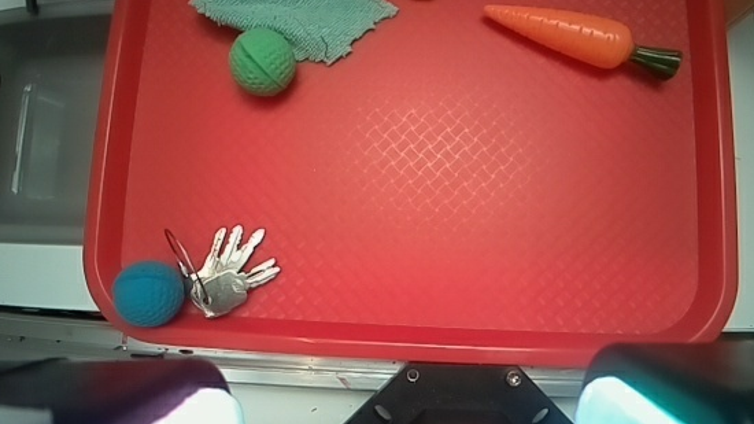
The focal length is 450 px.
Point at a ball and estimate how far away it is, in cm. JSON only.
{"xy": [147, 288], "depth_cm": 25.9}
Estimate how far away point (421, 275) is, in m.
0.29
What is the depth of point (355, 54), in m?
0.31
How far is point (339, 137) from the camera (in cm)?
30.0
